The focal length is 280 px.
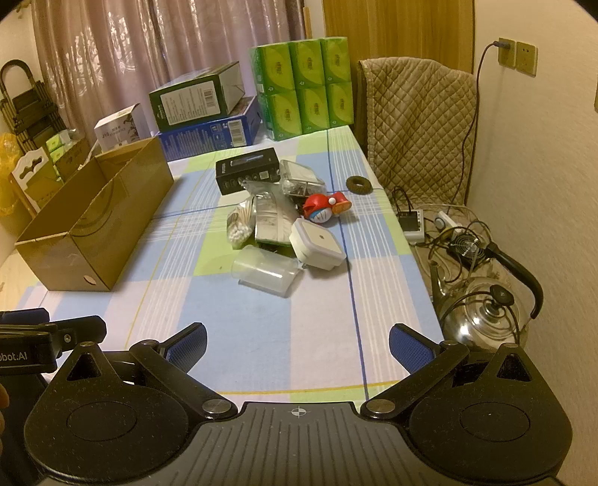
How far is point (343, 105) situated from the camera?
68.9 centimetres

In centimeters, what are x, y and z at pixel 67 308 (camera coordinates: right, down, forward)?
(-41.2, 8.8, 36.9)

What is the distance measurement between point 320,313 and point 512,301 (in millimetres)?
371

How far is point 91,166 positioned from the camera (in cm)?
53.5

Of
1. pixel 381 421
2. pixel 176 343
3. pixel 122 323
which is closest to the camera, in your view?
pixel 381 421

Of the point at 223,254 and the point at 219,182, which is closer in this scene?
the point at 223,254

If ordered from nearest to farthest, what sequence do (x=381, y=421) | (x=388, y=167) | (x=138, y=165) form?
1. (x=381, y=421)
2. (x=138, y=165)
3. (x=388, y=167)

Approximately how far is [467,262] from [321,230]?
0.582m

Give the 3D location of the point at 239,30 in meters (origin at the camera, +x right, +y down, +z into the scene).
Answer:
(-0.330, -1.289, 1.167)

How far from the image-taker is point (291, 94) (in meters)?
0.623

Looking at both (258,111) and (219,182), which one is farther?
(258,111)

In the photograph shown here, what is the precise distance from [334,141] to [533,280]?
543 mm

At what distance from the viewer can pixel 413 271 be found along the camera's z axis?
1.136 ft

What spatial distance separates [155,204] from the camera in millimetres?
538

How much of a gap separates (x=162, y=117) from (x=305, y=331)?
66.7 centimetres

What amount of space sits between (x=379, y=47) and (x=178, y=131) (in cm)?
63.6

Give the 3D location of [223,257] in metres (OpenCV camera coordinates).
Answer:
(-0.112, -0.002, 0.414)

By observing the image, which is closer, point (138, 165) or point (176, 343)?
point (176, 343)

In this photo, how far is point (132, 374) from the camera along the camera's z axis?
0.239ft

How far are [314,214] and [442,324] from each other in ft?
1.061

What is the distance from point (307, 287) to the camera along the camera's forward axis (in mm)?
353

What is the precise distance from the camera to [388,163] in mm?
835

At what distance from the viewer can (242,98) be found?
2.570 feet
